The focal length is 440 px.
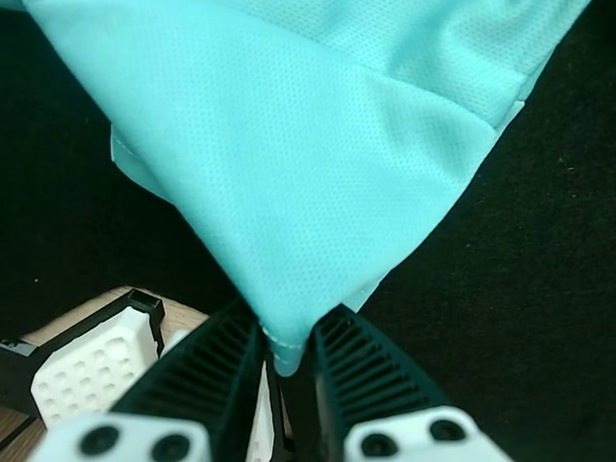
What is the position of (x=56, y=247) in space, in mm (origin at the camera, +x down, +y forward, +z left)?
(9, 183, 103)

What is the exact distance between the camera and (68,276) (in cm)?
18.8

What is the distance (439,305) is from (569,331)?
0.199ft

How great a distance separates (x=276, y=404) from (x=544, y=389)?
127 millimetres

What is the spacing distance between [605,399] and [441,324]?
0.10 metres

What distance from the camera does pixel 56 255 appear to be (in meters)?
0.18

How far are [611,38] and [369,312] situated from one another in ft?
0.44

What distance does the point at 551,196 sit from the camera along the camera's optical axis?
0.17 meters

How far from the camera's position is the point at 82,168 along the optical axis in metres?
0.17

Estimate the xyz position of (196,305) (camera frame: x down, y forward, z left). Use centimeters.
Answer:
(3.5, 19.3, 4.7)

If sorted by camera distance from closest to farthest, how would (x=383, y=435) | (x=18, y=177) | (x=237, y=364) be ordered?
(x=383, y=435) → (x=237, y=364) → (x=18, y=177)

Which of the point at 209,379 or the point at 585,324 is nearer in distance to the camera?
the point at 209,379

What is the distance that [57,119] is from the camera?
6.38 inches

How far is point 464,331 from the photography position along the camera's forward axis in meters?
0.19

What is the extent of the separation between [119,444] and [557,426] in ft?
0.73

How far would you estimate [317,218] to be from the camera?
0.12 metres

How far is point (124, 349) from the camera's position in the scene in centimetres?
18.4

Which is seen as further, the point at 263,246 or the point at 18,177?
the point at 18,177

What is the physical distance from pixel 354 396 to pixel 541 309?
13.8 cm

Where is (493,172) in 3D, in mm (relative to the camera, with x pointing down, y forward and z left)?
(-20, 167, -72)

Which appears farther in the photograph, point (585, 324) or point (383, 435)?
point (585, 324)

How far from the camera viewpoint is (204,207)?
0.368 feet

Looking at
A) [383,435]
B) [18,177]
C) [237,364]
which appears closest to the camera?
[383,435]
